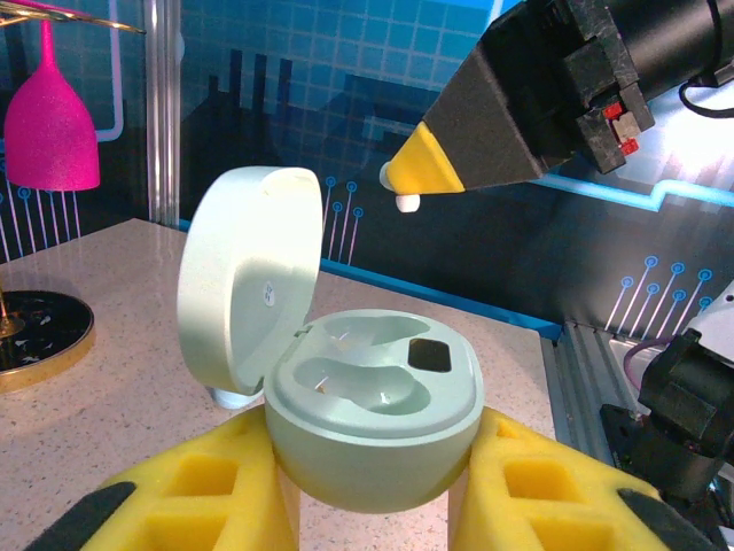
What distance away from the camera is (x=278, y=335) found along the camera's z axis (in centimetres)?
9.8

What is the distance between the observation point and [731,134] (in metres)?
0.563

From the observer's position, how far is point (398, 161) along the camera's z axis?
0.689ft

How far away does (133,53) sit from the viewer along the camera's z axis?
682 millimetres

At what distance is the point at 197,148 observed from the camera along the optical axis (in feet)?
2.553

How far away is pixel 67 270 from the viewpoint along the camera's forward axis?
58.6cm

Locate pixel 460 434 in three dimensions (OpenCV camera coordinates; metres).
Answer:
(0.014, 0.024, 0.068)

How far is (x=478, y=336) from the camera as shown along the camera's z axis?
618mm

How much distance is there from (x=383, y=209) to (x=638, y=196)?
36.8cm

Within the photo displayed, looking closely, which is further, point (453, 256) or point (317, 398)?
point (453, 256)

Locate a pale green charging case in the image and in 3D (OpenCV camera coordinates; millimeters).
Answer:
[373,419], at (1, 21, 65)

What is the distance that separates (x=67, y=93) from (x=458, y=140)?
43.7 cm

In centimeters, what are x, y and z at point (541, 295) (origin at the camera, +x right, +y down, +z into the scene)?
(27.7, 3.3, 70.5)

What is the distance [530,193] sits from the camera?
0.655 meters

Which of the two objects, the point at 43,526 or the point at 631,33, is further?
the point at 43,526

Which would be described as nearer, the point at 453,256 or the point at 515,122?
the point at 515,122

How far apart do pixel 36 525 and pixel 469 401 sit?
0.351 m

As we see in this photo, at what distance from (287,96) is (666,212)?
58.3cm
